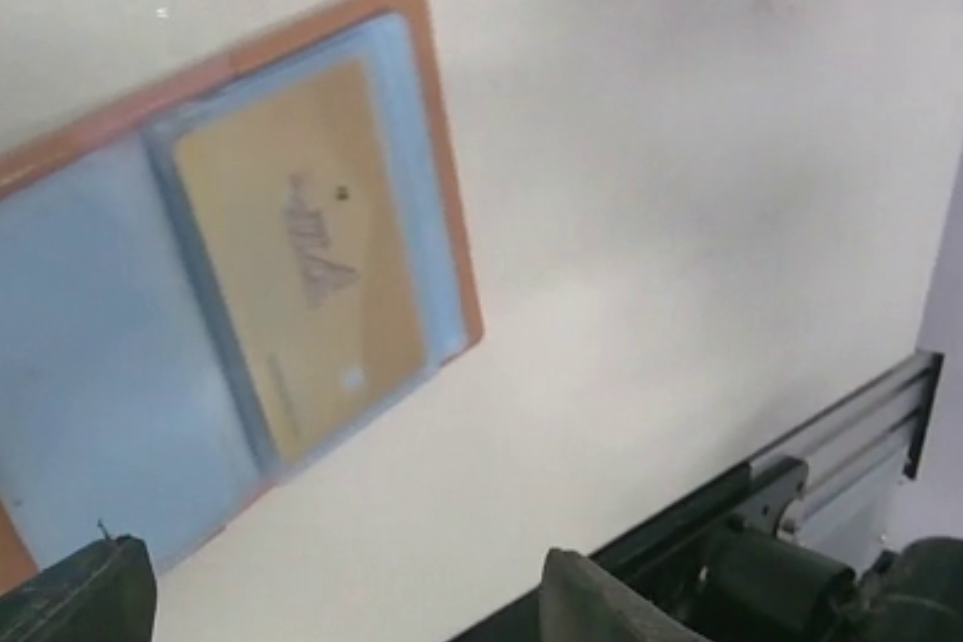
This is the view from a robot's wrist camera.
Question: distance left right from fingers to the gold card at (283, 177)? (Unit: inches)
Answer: left by 0.7

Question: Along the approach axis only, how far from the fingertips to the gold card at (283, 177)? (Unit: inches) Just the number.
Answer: 4.4

